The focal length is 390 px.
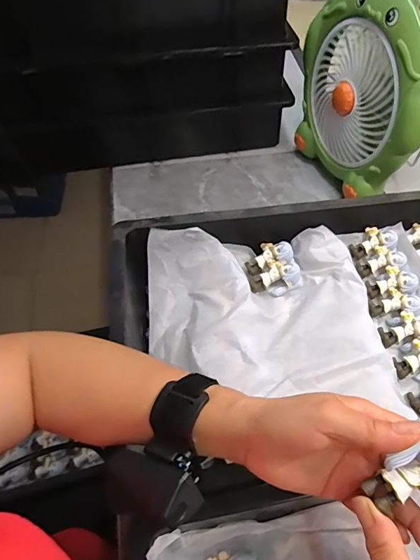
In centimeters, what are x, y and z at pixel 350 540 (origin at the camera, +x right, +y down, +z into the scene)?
(12.2, 22.8, 30.9)

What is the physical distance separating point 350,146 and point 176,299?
1.101 ft

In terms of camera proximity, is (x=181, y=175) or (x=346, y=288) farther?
(x=181, y=175)

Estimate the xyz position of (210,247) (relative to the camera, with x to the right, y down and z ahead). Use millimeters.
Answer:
(4, -37, 498)

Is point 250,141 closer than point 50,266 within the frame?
Yes

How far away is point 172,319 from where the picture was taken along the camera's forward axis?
467mm

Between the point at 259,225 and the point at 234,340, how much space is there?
0.524ft

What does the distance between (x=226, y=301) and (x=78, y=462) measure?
22.49 inches

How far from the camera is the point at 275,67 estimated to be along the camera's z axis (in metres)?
0.61

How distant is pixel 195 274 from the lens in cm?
48.9

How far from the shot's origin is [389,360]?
1.250 ft

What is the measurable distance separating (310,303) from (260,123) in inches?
14.89

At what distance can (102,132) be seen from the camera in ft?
2.31

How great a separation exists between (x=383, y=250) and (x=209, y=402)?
12.95 inches

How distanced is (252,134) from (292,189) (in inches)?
5.29

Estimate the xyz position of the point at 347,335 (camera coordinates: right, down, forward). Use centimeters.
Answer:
(14.9, 6.0, 40.2)

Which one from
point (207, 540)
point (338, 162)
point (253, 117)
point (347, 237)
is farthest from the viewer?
point (253, 117)

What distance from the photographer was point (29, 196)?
7.866 ft

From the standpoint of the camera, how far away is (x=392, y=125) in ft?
1.57

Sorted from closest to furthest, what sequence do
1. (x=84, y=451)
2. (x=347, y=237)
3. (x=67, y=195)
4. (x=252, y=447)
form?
(x=252, y=447), (x=347, y=237), (x=84, y=451), (x=67, y=195)

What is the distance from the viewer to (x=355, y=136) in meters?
0.55

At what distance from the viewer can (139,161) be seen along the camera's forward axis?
2.483 feet

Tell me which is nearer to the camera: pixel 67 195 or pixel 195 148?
pixel 195 148
